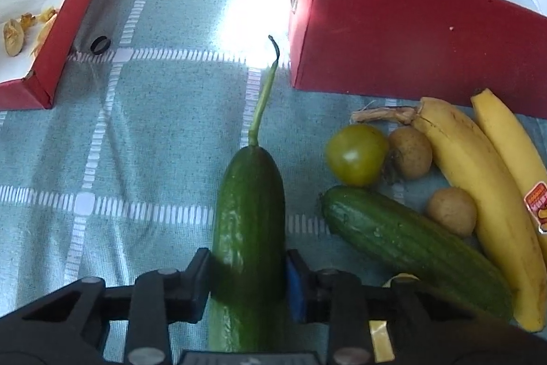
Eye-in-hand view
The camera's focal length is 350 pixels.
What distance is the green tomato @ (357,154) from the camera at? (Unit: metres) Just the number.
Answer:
0.165
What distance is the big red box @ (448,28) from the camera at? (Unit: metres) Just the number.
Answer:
0.144
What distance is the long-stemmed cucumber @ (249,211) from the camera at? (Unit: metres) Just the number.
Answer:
0.140
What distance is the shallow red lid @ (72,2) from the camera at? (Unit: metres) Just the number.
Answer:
0.202
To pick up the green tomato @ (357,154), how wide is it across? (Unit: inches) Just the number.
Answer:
1.2
